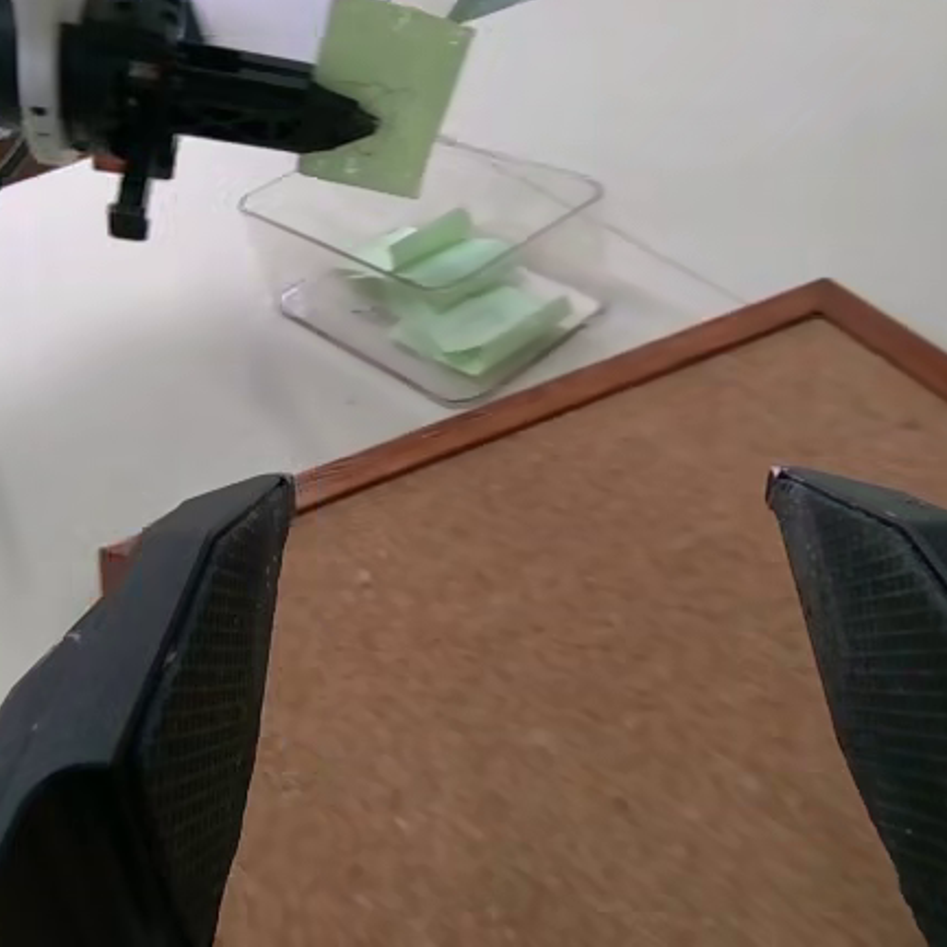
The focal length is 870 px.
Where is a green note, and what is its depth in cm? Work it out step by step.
Position in the image: (392, 55)
Endpoints: (356, 183), (405, 6)
Span in pixels = sqrt((405 - 356)**2 + (183 - 6)**2) = 184 px
Physical span ~ 7.2 cm
Distance = focal length * physical span / span in pixels = 870 * 7.2 / 184 = 34.0 cm
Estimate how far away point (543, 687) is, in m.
0.223
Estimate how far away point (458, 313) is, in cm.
37.7
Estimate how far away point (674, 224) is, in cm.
43.5
